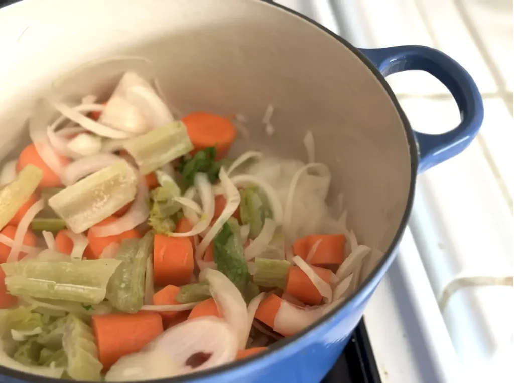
need distance the sliced onion @ (224, 214) to the curved pot handle loop @ (451, 81) 170 mm
What's the length of the vector from point (13, 113) to the carrot round @ (124, 334)? 196 mm
How far is the curved pot handle loop from where the picture was taken? 469 mm
Distance between the onion slice @ (229, 303) and the chopped celery @ (95, 196) please 126 mm
How far is it from point (141, 31) over to point (512, 256)? 300 mm
Who's closer to the camera, the carrot round @ (124, 334) or the chopped celery @ (95, 196)? The carrot round
The onion slice @ (229, 303) vs point (141, 31), which is nearer the lens? The onion slice @ (229, 303)
